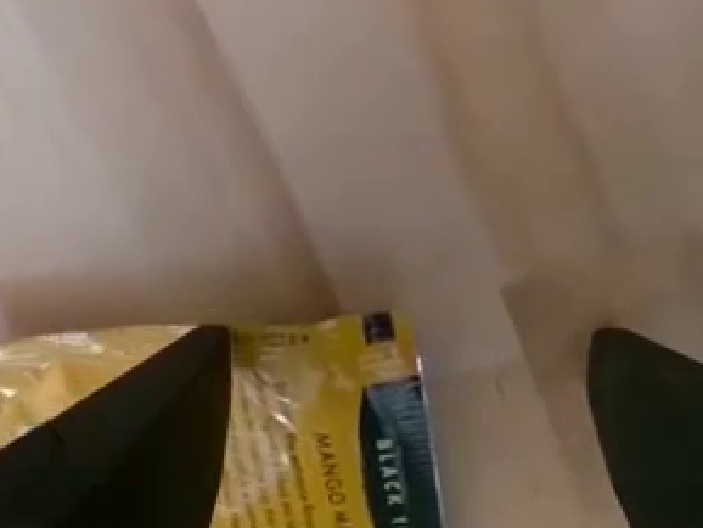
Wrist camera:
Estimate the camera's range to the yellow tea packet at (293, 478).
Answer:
4.7 inches.
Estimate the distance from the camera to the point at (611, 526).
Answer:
4.7 inches.
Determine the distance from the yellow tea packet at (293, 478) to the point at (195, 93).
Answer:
2.3 inches.
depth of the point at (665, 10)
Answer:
3.3 inches.
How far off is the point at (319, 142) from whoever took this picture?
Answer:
3.9 inches.
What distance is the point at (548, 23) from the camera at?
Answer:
3.4 inches.
